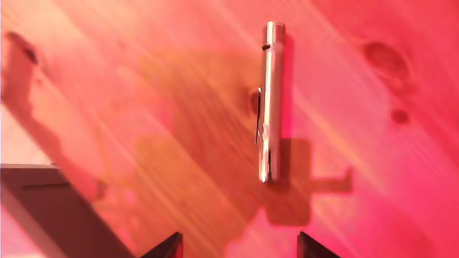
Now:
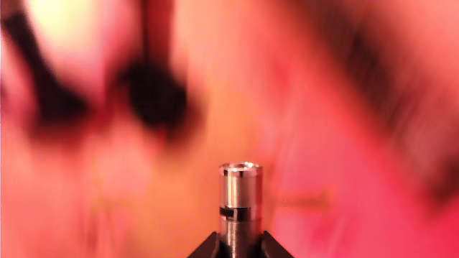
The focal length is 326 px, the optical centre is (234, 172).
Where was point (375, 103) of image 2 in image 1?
out of view
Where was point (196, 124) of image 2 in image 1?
out of view
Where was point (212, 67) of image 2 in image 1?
out of view
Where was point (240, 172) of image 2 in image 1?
moved
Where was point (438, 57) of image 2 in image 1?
out of view
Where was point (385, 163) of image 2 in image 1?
out of view
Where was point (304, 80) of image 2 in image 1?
out of view
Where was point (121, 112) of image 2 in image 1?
out of view
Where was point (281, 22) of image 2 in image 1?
out of view
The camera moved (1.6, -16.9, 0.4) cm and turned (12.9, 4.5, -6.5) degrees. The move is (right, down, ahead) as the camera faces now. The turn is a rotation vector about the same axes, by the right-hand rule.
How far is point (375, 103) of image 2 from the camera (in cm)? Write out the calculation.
Match in image 1: out of view, so can't triangulate
Depth ≈ 28.5 cm
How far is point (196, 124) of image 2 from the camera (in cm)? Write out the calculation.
Match in image 1: out of view, so can't triangulate
Depth ≈ 28.6 cm
